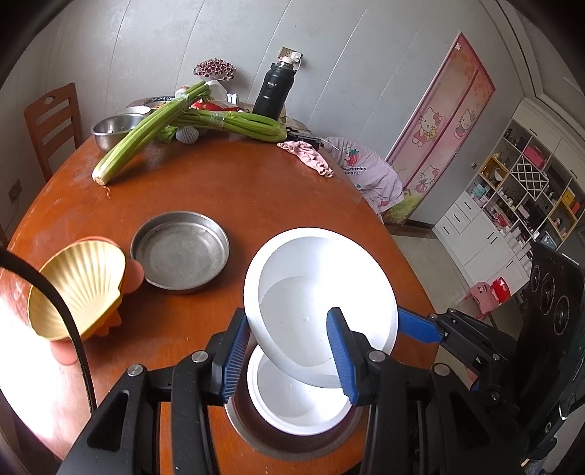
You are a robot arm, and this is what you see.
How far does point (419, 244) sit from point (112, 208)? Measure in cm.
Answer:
276.7
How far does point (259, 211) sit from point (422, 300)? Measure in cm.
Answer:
38.5
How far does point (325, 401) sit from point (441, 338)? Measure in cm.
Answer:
15.2
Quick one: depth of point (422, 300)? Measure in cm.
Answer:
41.5
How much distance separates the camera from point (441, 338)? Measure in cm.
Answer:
12.7
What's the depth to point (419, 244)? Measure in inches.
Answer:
92.7
